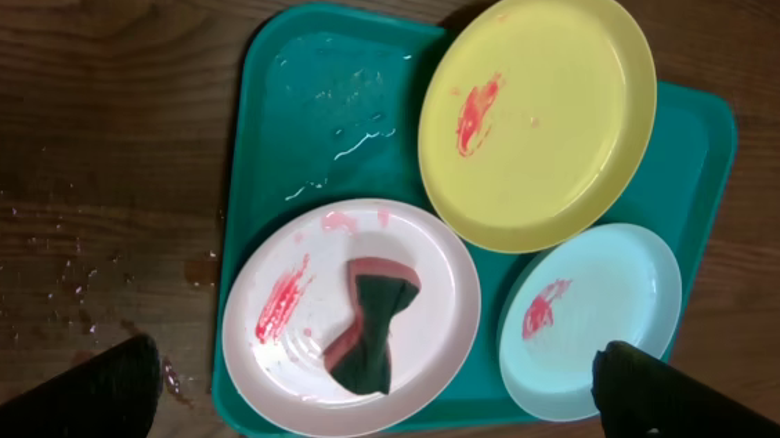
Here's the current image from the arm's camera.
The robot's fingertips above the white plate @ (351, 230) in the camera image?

no

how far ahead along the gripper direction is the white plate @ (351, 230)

20.5 cm

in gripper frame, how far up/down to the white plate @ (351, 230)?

down 8.5 cm

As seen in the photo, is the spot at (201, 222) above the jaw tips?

yes

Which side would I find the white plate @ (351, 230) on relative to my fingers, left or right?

left

